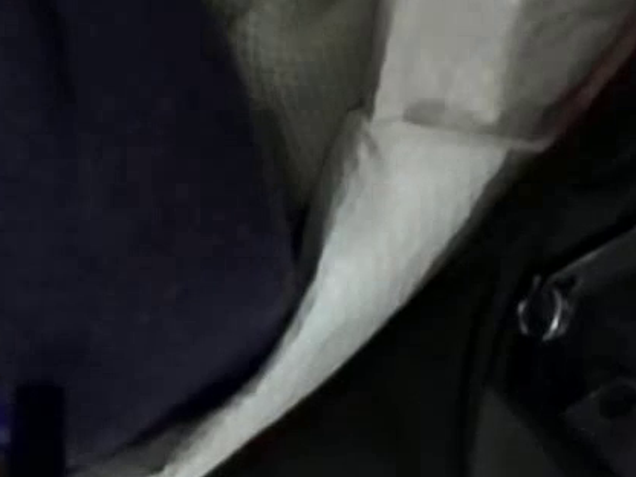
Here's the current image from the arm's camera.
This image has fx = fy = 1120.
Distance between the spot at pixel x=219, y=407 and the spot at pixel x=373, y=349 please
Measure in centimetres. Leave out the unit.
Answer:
3.1
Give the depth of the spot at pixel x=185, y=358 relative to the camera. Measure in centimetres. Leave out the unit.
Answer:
19.8
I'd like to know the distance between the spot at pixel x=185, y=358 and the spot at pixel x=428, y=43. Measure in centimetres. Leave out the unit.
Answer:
7.3
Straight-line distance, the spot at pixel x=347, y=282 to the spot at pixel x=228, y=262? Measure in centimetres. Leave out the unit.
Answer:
2.5
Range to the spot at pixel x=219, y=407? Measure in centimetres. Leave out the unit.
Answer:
21.2
